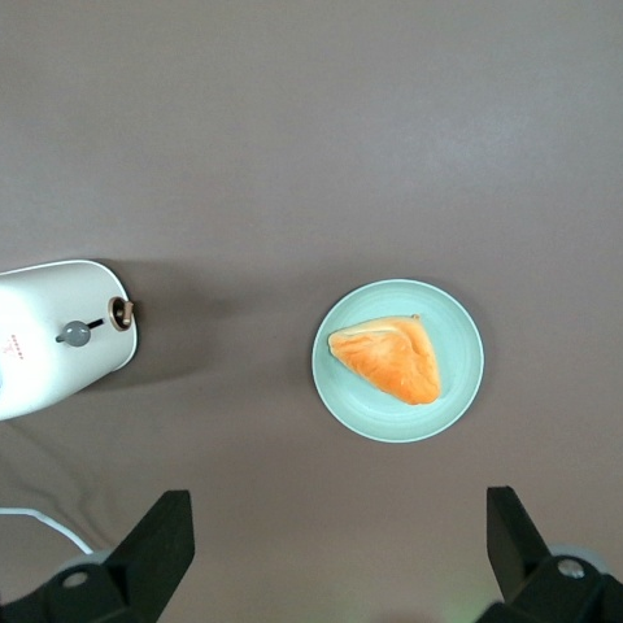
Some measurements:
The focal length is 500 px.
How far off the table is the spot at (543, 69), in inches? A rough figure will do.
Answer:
0 inches
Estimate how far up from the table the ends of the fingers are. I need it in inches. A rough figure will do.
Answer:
17 inches
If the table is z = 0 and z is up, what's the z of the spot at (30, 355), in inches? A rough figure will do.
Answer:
6 inches
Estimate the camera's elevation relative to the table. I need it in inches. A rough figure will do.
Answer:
23 inches
